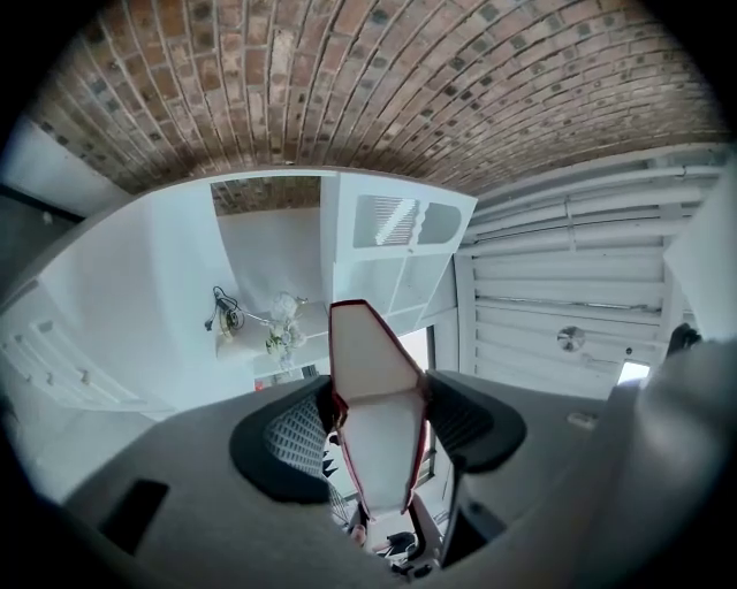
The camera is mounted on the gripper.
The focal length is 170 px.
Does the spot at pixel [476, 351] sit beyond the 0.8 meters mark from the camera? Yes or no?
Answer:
Yes
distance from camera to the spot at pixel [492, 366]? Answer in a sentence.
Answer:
The spot at pixel [492, 366] appears at a camera distance of 175.2 centimeters.
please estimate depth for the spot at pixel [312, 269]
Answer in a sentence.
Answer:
Seen from the camera, the spot at pixel [312, 269] lies at a depth of 122.6 centimeters.
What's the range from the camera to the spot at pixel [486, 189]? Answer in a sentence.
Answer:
The camera is separated from the spot at pixel [486, 189] by 107.4 centimeters.
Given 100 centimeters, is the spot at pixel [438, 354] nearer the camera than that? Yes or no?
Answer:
No
